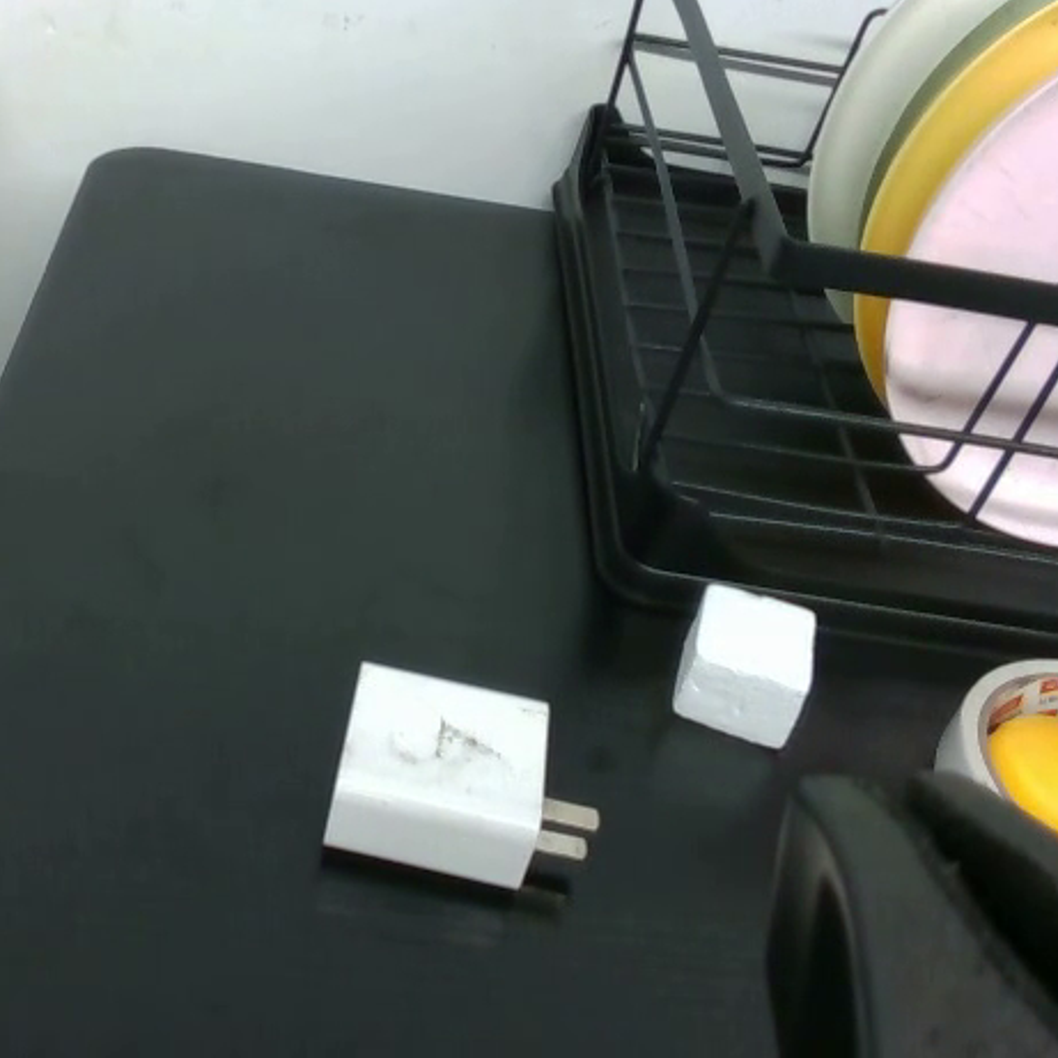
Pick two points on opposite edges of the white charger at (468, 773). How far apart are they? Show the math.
True span ≈ 5.0 cm
Edge pixels: (446, 874), (487, 690)
Span in pixels = sqrt((487 - 446)^2 + (874 - 690)^2) = 189 px
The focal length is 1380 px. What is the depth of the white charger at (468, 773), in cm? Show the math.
Distance from the camera = focal length * true span / span in pixels = 1380 * 5.0 / 189 = 36.5 cm
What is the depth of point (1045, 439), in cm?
48.0
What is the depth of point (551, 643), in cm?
44.2
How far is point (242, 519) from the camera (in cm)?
46.8
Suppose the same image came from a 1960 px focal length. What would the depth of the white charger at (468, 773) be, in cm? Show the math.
Distance from the camera = focal length * true span / span in pixels = 1960 * 5.0 / 189 = 51.9 cm
